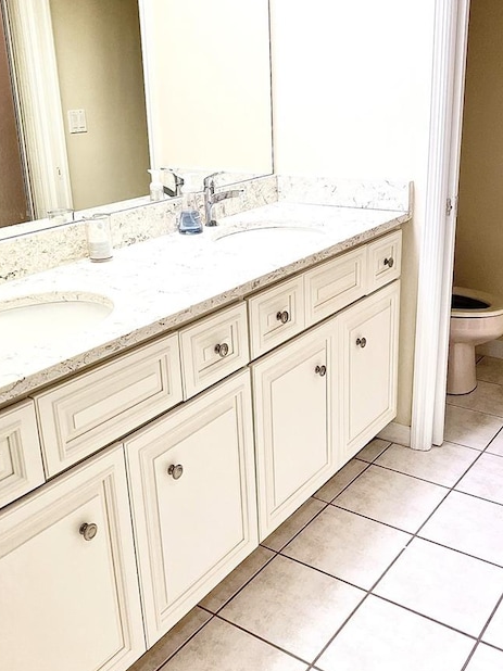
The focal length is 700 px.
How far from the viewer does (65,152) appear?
5.92 feet

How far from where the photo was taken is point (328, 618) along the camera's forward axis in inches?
70.3

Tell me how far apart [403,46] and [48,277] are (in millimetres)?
1287

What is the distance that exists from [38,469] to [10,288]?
1.87 ft

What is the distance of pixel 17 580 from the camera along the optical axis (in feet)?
3.95

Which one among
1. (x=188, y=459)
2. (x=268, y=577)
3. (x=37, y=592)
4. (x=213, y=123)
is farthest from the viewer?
(x=213, y=123)

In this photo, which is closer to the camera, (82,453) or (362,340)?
(82,453)

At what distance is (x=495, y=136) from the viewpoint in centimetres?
305

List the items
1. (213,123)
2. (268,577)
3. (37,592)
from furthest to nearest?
(213,123) > (268,577) > (37,592)

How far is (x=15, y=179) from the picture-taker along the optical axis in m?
1.69

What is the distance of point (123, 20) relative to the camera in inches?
77.1

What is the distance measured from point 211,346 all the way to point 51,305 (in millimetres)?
375

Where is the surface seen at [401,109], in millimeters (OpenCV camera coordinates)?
(472, -714, 2176)

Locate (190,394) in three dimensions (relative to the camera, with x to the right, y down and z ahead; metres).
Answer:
(-0.13, 0.13, 1.51)

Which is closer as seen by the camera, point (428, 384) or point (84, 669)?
point (84, 669)

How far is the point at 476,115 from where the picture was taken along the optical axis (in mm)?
3072

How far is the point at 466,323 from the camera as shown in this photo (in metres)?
2.80

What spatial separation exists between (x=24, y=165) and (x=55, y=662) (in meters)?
1.11

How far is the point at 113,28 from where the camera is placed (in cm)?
193

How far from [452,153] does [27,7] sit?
1.32 meters

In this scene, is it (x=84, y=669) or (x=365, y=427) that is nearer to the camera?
(x=84, y=669)

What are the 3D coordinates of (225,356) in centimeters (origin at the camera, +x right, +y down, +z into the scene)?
(-6, 5, 160)

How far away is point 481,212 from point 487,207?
31mm
